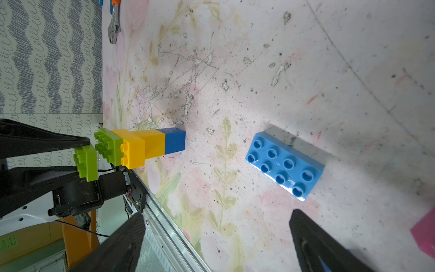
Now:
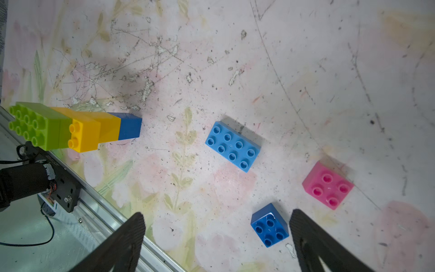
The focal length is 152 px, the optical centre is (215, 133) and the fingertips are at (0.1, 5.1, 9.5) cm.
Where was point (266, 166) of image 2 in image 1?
[336, 194]
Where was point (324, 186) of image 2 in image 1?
out of view
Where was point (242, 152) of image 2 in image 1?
[295, 174]
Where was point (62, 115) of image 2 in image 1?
[118, 137]
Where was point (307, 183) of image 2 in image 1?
[423, 234]
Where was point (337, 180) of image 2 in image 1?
out of view
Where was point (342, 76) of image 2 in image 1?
out of view
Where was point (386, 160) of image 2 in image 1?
out of view
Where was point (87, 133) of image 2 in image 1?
[133, 151]
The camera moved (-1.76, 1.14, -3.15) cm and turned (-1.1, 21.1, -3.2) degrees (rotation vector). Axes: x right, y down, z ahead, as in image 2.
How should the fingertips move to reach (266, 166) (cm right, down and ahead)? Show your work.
Match in image 1: (336, 194)
Lens distortion: small
Corrected for the turn = (336, 194) rotated by (1.1, -21.1, 3.2) degrees = (260, 184)
Disparity in y = 184 − 166 = 18 px
Pixels from centre = 184 − 133 = 51 px
Depth = (focal length × move down − pixels from centre × move ahead) / disparity = (152 × 1.14 − 51 × (-3.15)) / 18 = (173.28 − (-160.65)) / 18 = 333.93 / 18 = 18.6 cm
Right of the camera ≈ 6.3 cm
Down from the camera ≈ 3.8 cm
Offset = (right, down, depth) − fingertips = (6.3, 3.8, 18.6) − (0.1, 5.1, 9.5) = (6.2, -1.3, 9.1) cm
Between the fingers? no
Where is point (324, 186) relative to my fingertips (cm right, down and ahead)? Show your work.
Match in image 1: out of view, so can't triangulate
Depth by eye ≈ 15.7 cm
Right of the camera ≈ 11.3 cm
Down from the camera ≈ 5.2 cm
Offset = (right, down, depth) − fingertips = (11.3, 5.2, 15.7) − (0.1, 5.1, 9.5) = (11.2, 0.1, 6.2) cm
Between the fingers? no
